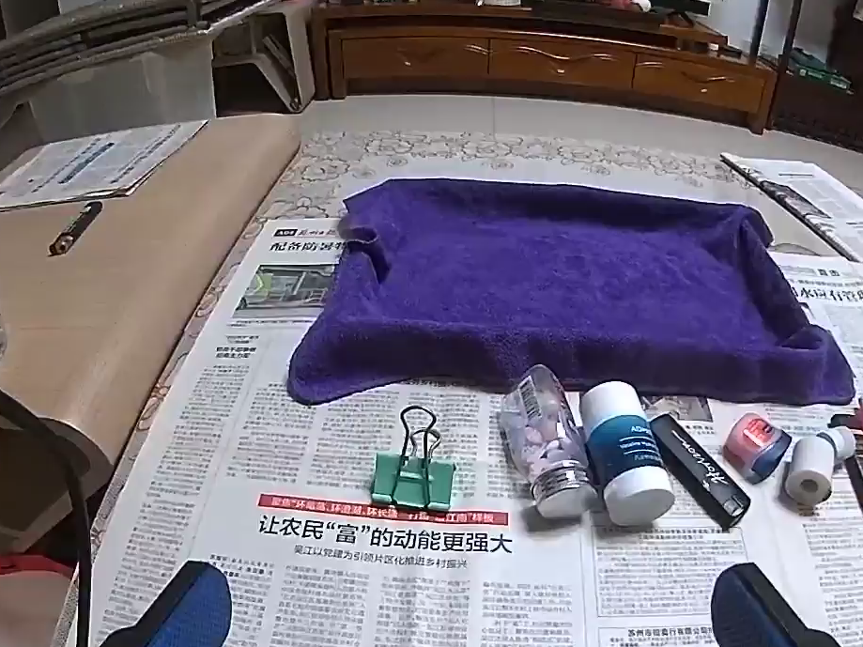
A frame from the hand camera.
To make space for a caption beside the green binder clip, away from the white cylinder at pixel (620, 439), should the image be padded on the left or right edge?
left
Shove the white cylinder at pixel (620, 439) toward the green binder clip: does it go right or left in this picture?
left
